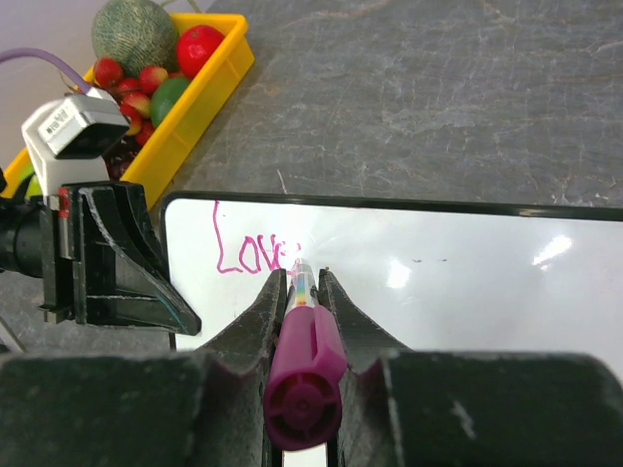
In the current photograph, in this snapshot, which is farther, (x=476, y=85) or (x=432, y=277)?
(x=476, y=85)

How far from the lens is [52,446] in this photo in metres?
0.030

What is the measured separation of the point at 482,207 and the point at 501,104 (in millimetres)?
246

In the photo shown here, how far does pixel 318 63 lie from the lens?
51.1cm

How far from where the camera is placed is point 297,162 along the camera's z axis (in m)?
0.446

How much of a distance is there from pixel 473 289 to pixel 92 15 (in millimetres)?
696

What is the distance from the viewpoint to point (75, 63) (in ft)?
2.006

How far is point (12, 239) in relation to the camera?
0.906ft

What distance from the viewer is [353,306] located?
108 mm

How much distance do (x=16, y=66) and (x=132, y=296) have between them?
500 millimetres

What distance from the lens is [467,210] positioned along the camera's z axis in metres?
0.199

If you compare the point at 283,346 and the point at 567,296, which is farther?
the point at 567,296

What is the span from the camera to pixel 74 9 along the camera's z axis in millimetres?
584

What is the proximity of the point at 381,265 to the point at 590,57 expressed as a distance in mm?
337

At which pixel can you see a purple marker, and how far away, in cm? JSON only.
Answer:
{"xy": [302, 372], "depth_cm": 6.9}

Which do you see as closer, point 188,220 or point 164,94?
point 188,220

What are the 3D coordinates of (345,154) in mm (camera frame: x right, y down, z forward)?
(37, -86, 427)

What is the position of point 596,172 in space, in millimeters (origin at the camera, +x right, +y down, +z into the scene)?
(239, -51, 326)
